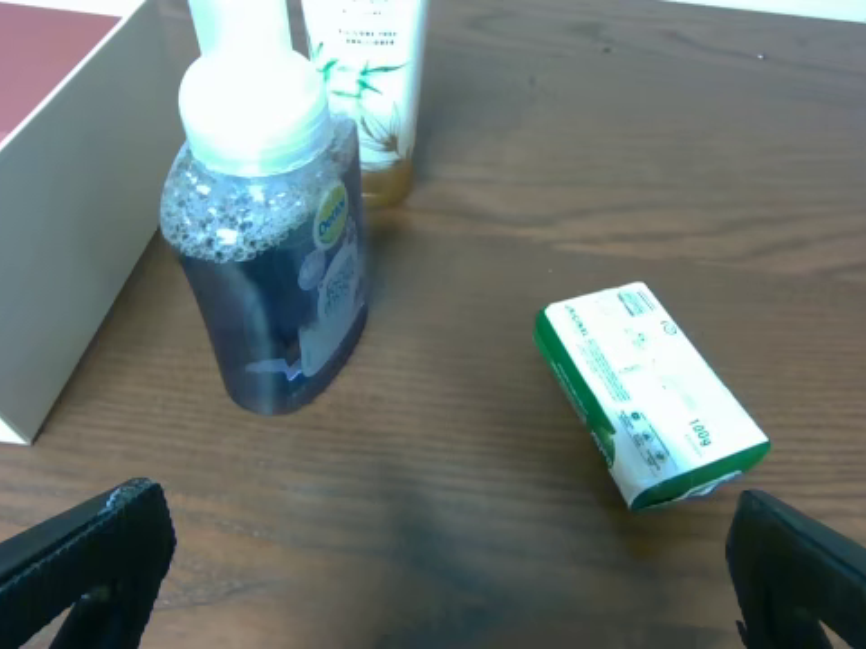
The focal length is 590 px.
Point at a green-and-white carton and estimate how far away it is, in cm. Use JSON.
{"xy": [681, 438], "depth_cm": 21.4}
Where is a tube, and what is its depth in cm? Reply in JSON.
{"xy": [367, 33], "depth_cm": 25.1}
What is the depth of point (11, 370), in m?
0.209
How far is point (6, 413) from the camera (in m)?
0.209
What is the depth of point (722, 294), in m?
0.299
